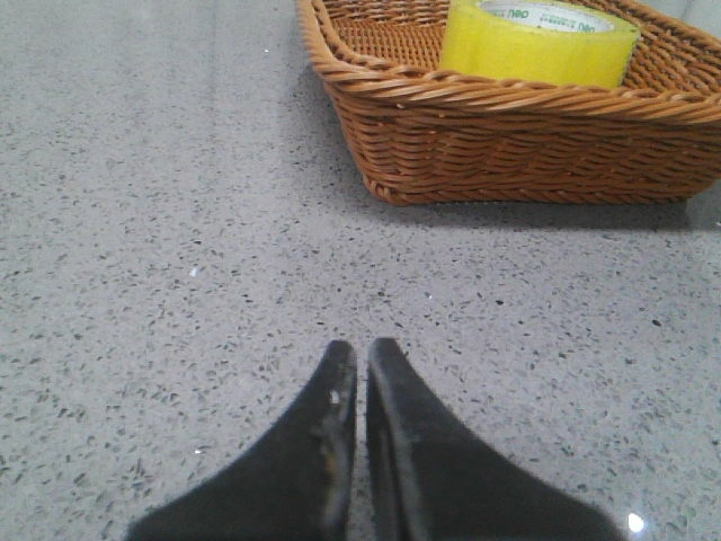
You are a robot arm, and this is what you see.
> Please determine how far apart point [453, 140] and point [656, 160] are. Measure in millimeters.
95
> What's the distance from my viewpoint to point [316, 117] in millimeters?
324
> I want to know how far point [201, 112] is from the camera. Measure in millimeters.
311
> What's the distance from my viewpoint to point [453, 140] in millimeters?
218
> Is point [656, 160] out past 500 millimetres from the camera? Write 1 for yes and 0 for no.
0
